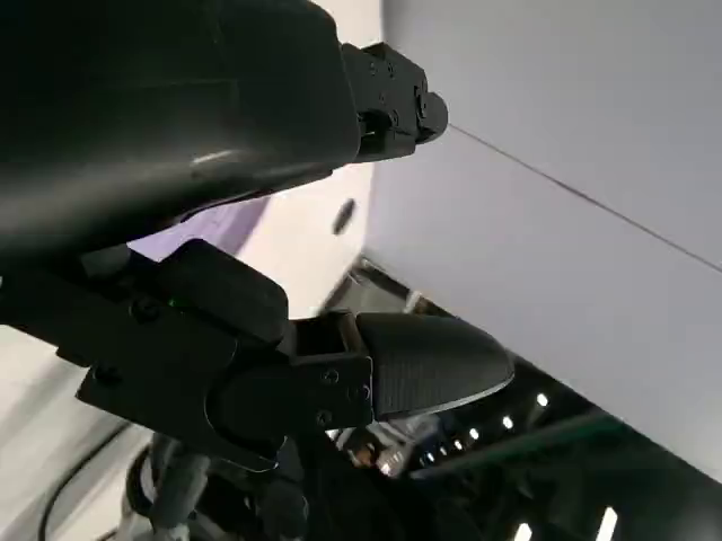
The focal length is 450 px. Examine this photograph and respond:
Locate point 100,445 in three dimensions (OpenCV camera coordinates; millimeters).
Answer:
(-226, 148, 374)

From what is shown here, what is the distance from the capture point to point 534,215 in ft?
1.823

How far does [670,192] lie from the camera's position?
43.0cm

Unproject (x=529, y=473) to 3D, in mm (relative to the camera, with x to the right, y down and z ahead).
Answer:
(1327, 1656, 3602)

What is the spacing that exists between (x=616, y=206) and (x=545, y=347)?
0.339m

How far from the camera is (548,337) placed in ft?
2.366

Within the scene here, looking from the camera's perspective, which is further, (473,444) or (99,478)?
(473,444)

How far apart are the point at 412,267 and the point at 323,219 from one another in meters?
0.284

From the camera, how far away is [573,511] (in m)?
3.390

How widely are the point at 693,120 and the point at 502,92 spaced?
171 millimetres

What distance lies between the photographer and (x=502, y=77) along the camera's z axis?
44.5 cm

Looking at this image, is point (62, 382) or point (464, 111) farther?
point (464, 111)

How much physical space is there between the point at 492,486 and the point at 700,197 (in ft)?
12.803

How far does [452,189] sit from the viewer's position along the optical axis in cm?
61.1

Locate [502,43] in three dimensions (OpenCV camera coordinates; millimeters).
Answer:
(128, -217, 416)

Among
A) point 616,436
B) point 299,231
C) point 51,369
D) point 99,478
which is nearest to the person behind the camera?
point 51,369

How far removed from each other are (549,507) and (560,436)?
0.575 m

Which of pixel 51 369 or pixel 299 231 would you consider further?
pixel 299 231

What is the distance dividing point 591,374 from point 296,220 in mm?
547

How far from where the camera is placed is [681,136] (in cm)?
38.5

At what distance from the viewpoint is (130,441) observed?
41.4 cm

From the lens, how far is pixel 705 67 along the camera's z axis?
13.19 inches

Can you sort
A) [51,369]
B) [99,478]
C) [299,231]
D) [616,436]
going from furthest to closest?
[616,436] > [299,231] > [99,478] > [51,369]
